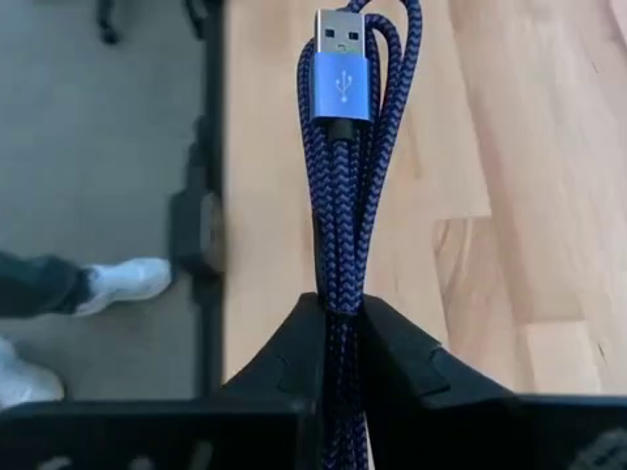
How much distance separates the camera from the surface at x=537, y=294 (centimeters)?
27.6 cm.

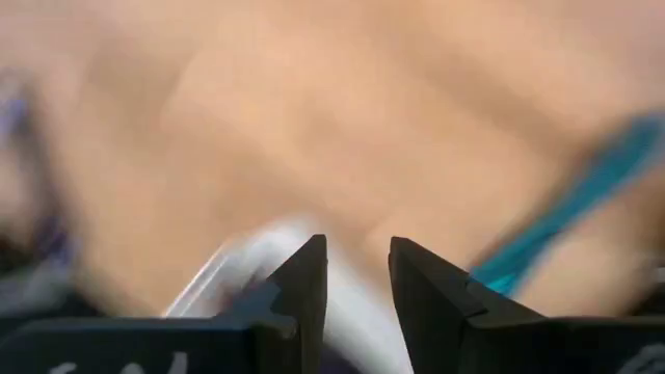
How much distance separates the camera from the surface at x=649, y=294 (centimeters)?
21.7 cm.

